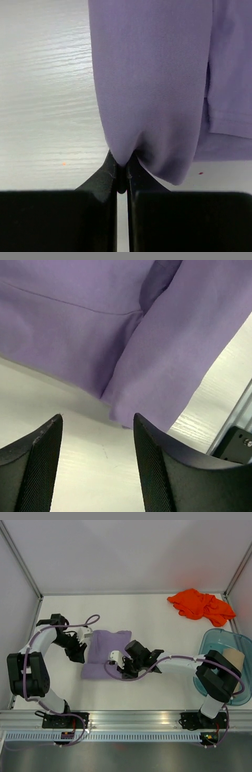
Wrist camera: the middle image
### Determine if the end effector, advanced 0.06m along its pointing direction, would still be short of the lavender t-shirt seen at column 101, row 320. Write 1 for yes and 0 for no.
1

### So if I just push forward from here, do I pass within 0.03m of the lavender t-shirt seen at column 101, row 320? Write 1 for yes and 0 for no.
1

